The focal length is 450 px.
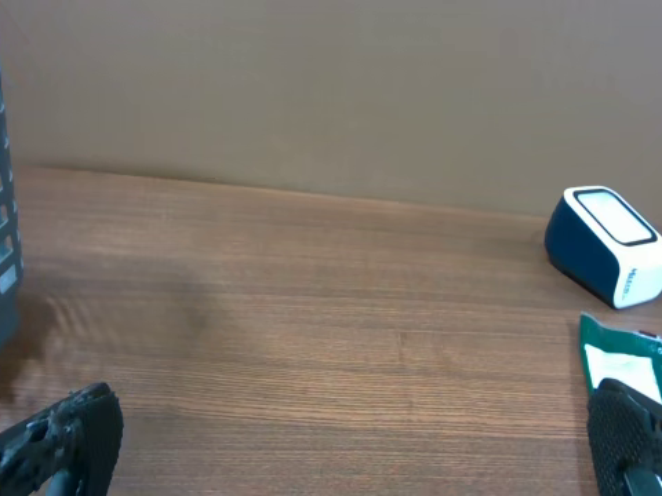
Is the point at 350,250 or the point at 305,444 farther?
the point at 350,250

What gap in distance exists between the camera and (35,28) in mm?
532

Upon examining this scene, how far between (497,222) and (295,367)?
385 millimetres

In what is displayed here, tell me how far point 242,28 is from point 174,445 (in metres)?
0.454

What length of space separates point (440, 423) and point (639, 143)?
1.712ft

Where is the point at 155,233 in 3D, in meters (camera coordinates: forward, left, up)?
(0.487, 0.186, 0.015)

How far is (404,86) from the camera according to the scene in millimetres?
555

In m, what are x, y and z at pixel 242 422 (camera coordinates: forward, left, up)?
(0.289, 0.057, -0.112)

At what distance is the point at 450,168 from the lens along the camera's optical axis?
609 mm

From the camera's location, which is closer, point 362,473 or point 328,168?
point 362,473

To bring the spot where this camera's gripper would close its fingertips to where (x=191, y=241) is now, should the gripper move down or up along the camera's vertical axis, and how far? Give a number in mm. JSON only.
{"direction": "up", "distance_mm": 41}

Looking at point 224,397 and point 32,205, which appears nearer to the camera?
point 224,397

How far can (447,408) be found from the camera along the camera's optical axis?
31.1 cm

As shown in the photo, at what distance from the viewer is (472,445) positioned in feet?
0.939

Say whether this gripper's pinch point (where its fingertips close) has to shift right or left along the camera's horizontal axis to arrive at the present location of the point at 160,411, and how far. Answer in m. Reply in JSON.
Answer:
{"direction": "left", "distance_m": 0.113}

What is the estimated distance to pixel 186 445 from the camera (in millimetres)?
272

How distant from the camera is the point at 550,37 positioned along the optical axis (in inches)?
20.56

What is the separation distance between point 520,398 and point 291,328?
18.6cm

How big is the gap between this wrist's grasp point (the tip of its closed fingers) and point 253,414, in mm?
220

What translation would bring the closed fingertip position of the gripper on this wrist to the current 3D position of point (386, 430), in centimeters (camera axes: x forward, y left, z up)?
(19.7, -3.2, -8.6)

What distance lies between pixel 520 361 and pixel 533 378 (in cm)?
1.9

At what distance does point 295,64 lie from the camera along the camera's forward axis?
1.790ft

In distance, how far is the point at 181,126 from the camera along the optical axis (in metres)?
0.587

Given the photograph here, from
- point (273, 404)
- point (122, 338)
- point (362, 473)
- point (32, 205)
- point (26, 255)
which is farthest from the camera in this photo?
point (32, 205)

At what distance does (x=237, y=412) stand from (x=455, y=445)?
0.471ft

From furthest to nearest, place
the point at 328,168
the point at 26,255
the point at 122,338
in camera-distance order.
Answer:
the point at 328,168
the point at 26,255
the point at 122,338

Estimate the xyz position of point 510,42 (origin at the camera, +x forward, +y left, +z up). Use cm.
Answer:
(52.6, -21.7, 24.9)
